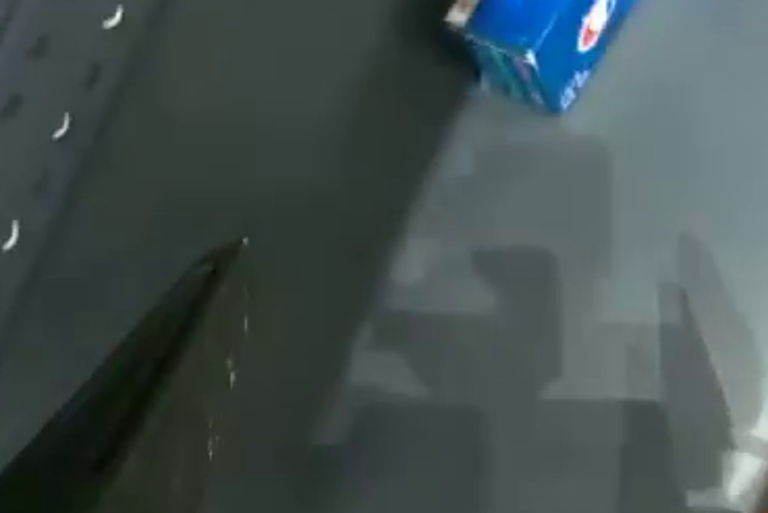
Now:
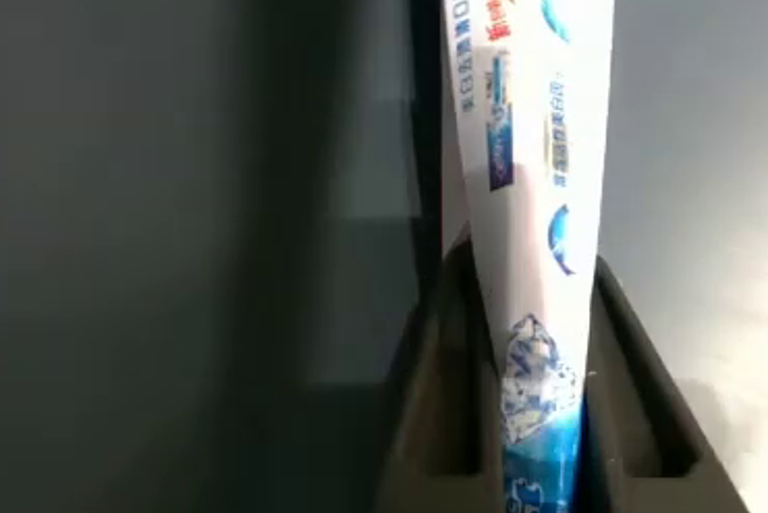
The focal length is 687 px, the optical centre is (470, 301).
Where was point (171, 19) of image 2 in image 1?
out of view
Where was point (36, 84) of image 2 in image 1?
out of view
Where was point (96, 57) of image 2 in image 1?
out of view
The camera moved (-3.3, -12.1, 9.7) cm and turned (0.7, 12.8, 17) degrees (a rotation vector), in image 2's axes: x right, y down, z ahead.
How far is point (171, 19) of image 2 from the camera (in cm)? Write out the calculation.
Same point in image 1: out of view, so can't triangulate
Depth: about 14.9 cm
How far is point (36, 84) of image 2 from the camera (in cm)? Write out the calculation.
Same point in image 1: out of view, so can't triangulate
Depth: about 15.1 cm
